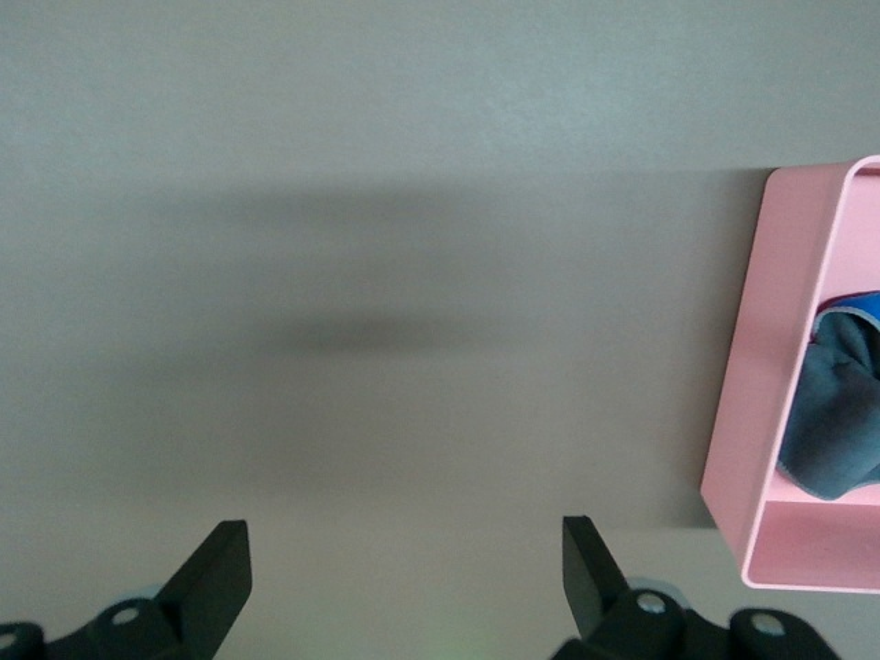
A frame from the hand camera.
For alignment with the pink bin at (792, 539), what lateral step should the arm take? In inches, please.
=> 12.5 in right
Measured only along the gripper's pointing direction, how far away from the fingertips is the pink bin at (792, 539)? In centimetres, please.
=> Approximately 27.6 cm
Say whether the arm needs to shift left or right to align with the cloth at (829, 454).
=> Right
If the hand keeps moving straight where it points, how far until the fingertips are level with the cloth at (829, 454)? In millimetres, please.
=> Approximately 270 mm
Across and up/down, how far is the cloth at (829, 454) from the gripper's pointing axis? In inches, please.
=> 13.4 in right; 3.0 in down
